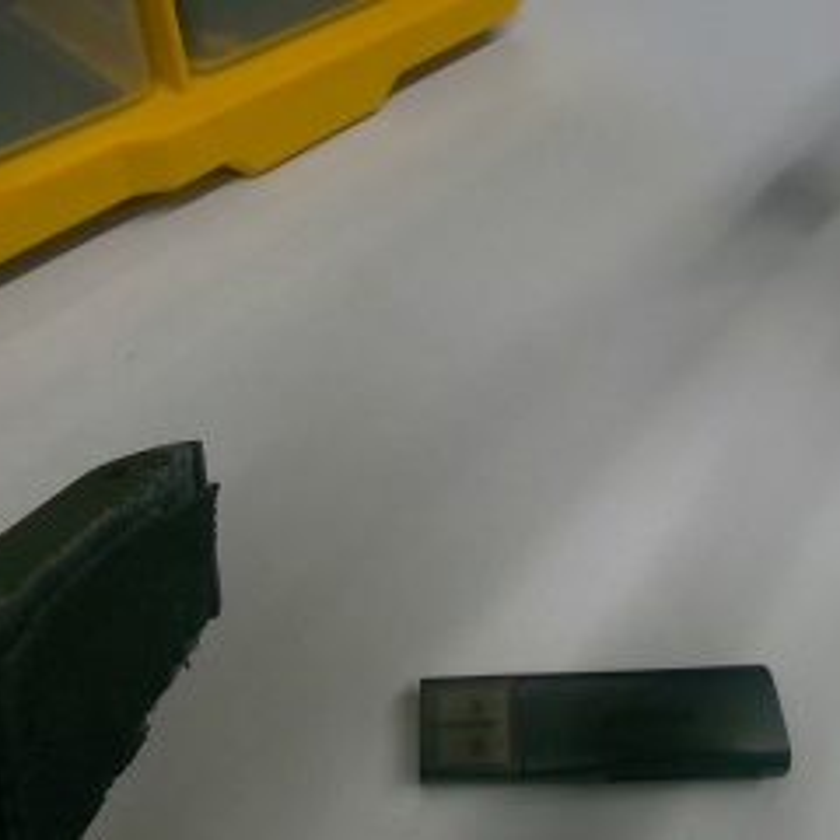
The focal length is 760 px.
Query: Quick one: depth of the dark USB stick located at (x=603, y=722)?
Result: 12.4 centimeters
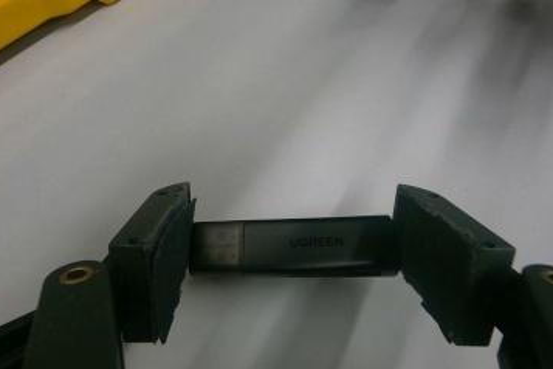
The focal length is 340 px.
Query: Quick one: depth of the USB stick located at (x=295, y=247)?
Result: 8.5 centimeters
